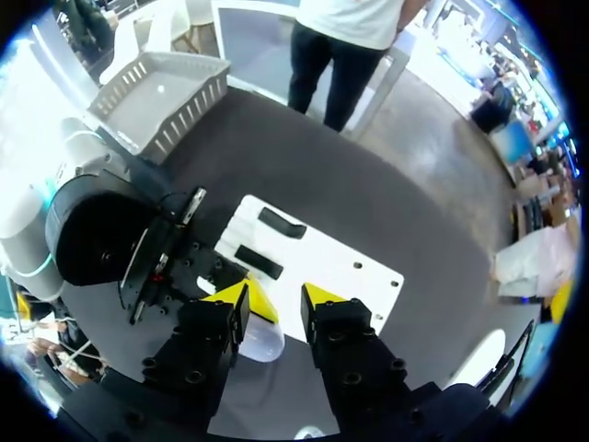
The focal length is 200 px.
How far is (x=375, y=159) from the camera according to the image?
318mm

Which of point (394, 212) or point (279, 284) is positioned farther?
point (394, 212)

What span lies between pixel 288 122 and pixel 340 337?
0.34 metres

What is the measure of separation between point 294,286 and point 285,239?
6.8cm

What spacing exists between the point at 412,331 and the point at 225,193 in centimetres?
40.8

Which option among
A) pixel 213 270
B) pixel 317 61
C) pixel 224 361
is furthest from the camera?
pixel 317 61

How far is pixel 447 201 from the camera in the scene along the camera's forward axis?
1096 millimetres

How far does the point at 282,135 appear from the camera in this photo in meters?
0.32

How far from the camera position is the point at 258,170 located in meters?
0.30

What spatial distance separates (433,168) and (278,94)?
1.29 metres

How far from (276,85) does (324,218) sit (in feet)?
4.30

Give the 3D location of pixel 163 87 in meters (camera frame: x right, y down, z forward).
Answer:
(-0.293, -0.311, 0.334)

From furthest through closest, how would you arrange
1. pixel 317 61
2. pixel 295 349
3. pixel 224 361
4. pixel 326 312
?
pixel 317 61, pixel 295 349, pixel 326 312, pixel 224 361

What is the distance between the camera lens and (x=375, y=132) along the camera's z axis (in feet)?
3.85

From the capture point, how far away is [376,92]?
0.75 m

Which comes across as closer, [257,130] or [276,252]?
[276,252]

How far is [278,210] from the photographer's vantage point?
0.936 feet

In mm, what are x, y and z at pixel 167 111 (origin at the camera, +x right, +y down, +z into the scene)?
(-245, -220, 321)

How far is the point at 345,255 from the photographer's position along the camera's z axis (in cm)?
27.2

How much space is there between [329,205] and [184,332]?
0.862 ft

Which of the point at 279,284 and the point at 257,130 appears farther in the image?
the point at 257,130

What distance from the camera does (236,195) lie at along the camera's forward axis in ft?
0.94

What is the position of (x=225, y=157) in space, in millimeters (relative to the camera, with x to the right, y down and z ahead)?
(-95, -95, 300)
